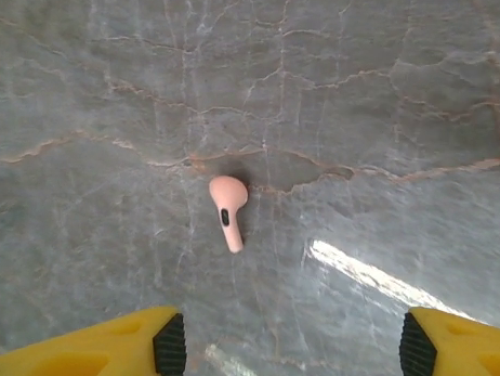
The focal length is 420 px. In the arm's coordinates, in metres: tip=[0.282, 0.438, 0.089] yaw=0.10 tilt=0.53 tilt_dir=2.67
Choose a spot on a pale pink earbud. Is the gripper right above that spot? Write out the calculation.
Pale pink earbud: pixel (227, 191)
Where the gripper would land: (376, 232)
Offset right in the image ≈ -0.057 m
Offset up in the image ≈ 0.013 m
Image right, in the arm's axes = (cos(yaw), sin(yaw)) = (cos(0.10), sin(0.10)) = (0.995, 0.100)
Image up, in the arm's axes = (-sin(yaw), cos(yaw)) = (-0.100, 0.995)
Move = offset right · image right + offset up · image up = -0.057 · (0.995, 0.100) + 0.013 · (-0.100, 0.995) = (-0.058, 0.007) m
Target = tip + move = (0.282, 0.438) + (-0.058, 0.007) = (0.224, 0.445) m
Distance to move = √((-0.058)² + 0.007²) = 0.058 m
Lined up (within 0.02 m)? 0.058 ≥ 0.02, so no
